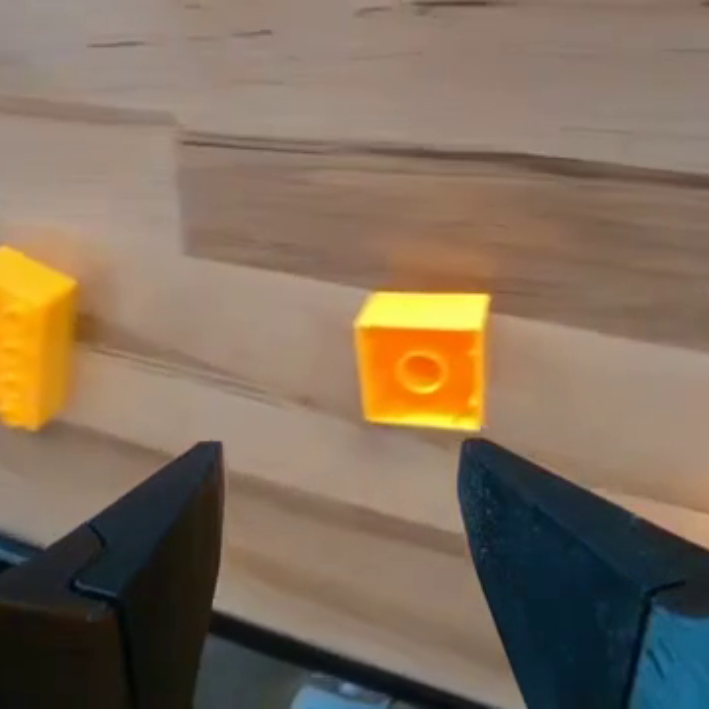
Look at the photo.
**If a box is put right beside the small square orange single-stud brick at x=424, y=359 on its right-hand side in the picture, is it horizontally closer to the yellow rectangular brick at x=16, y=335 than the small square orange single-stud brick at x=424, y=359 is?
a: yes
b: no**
b: no

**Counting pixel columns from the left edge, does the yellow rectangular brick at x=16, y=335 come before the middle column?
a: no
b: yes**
b: yes

